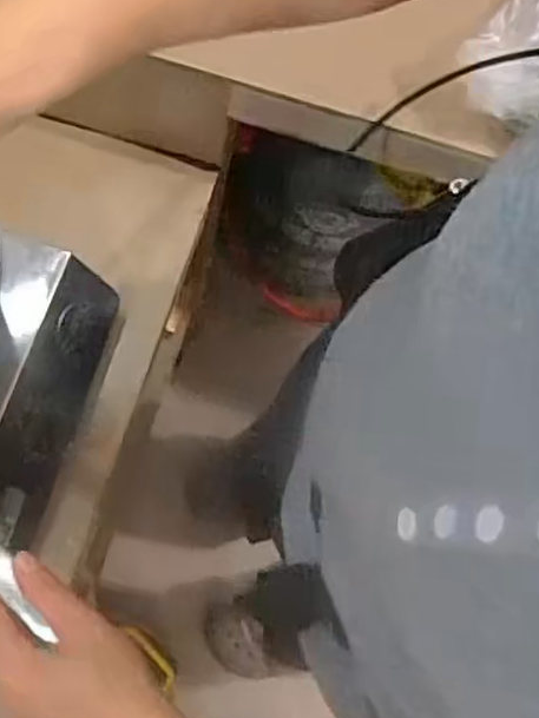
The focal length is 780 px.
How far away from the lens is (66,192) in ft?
2.704

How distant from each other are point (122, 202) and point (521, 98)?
0.410 metres

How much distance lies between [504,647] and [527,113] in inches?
20.03

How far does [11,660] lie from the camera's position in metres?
0.393

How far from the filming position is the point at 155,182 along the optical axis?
80.2 cm

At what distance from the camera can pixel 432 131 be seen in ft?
2.193

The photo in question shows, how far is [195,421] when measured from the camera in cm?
137.6

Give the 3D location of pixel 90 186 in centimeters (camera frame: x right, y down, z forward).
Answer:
(-20.0, -19.1, 82.6)

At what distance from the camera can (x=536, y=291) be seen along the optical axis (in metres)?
0.234

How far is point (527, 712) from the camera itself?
21.9 centimetres

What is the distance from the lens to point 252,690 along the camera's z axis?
131.3 centimetres

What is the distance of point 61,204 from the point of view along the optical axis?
0.832 metres

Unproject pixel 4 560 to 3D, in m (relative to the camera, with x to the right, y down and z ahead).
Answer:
(-0.162, 0.120, 0.461)

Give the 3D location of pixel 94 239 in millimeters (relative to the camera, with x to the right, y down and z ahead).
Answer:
(-203, -139, 864)
